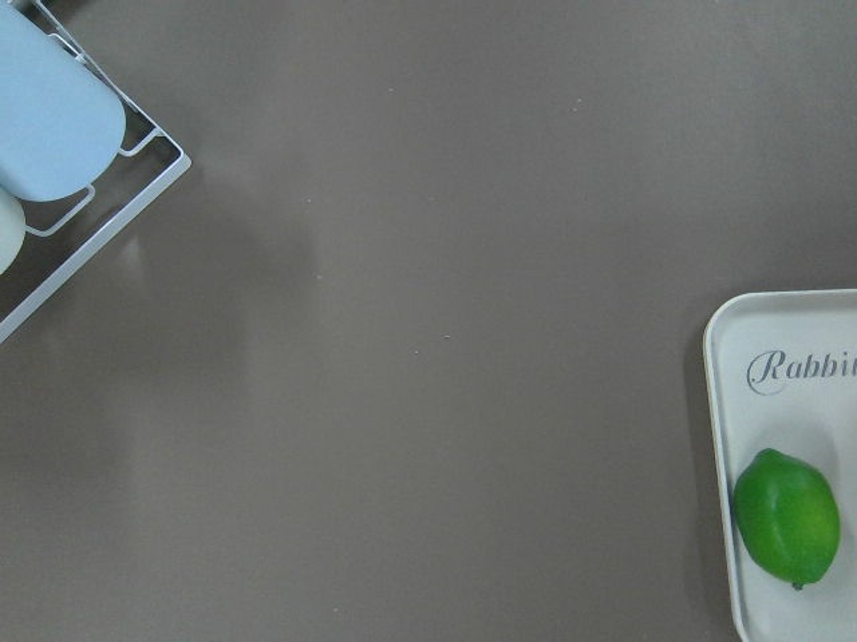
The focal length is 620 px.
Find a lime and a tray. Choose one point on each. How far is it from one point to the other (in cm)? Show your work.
Lime: at (784, 504), depth ≈ 33.1 cm
Tray: at (781, 348), depth ≈ 39.1 cm
Gap in the image plane ≈ 8.7 cm
Depth gap = 39.1 - 33.1 = 6.0 cm
Distance = √(gap in the image plane² + depth gap²) = √(8.7² + 6.0²) = 10.6 cm
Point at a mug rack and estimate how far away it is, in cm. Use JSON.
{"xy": [70, 228], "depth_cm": 40.0}
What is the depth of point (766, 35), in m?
0.430
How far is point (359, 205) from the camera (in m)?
0.406
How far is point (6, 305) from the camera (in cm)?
39.2
